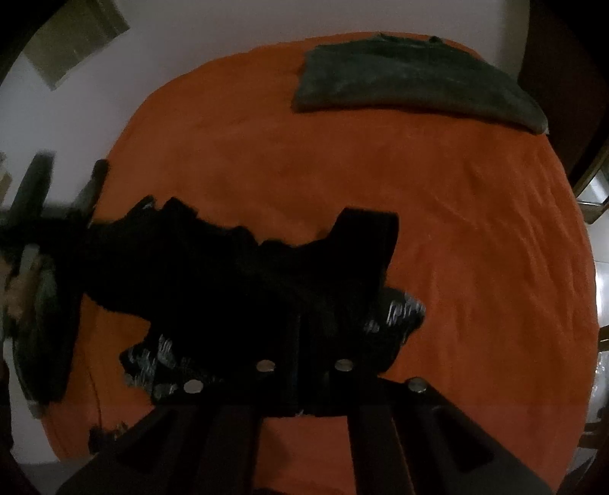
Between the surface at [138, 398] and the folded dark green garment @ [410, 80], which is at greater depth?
I think the folded dark green garment @ [410, 80].
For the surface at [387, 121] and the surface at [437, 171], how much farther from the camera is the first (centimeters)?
By about 5.3 centimetres.
